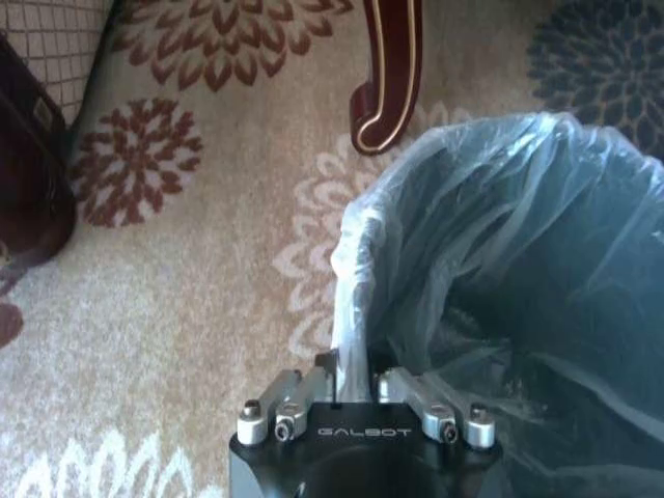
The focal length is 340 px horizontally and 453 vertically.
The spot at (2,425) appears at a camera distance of 464 mm.
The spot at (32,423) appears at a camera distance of 469 mm.
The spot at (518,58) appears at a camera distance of 701 mm.
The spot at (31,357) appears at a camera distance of 504 mm.
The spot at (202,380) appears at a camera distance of 493 mm.
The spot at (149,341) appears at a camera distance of 515 mm.
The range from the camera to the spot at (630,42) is 714 mm.
